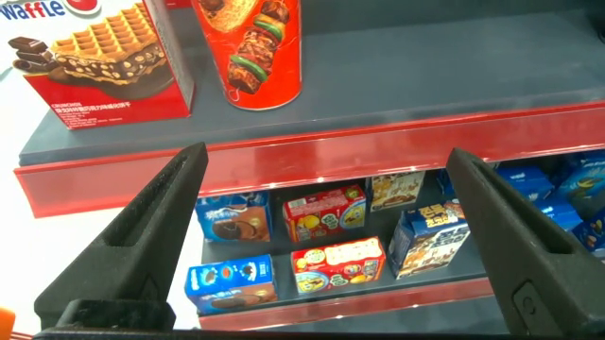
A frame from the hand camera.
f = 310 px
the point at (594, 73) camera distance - 10 in
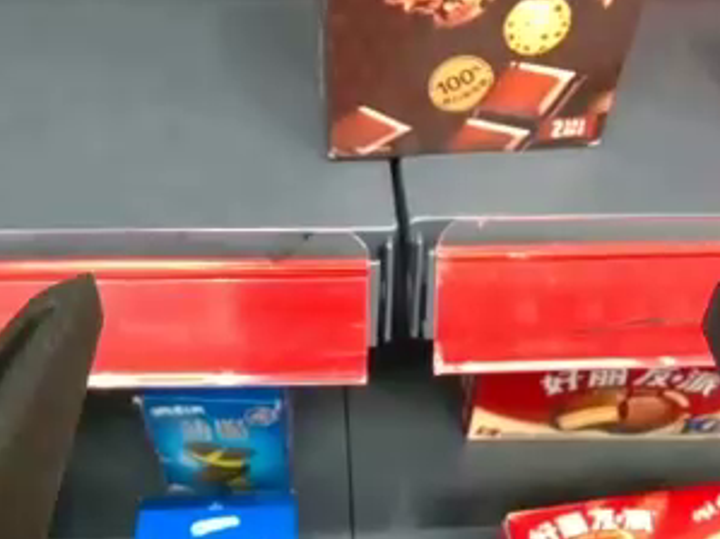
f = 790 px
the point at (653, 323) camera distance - 9 in
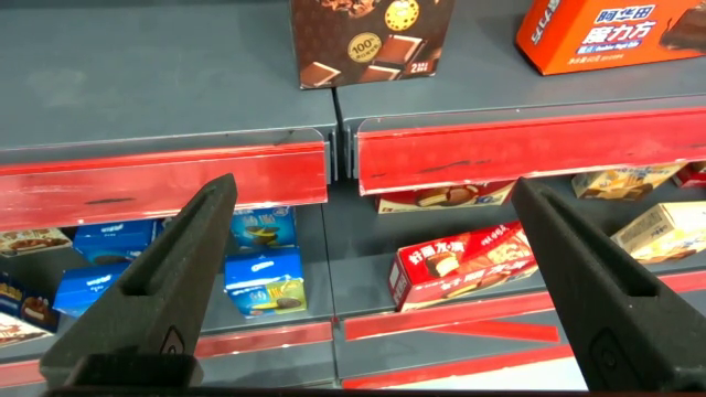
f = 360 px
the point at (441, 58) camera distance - 9 in
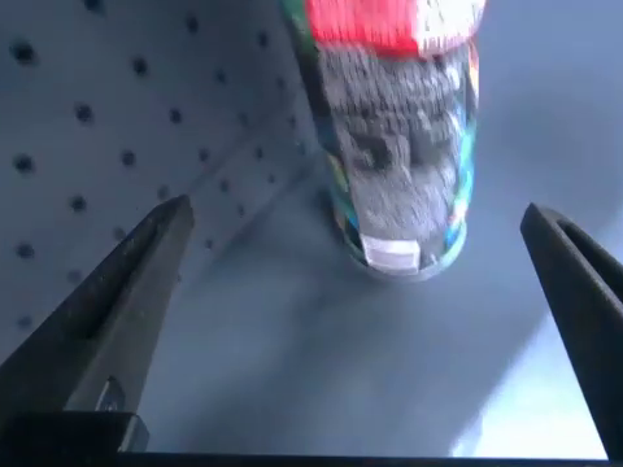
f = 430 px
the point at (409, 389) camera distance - 7 in
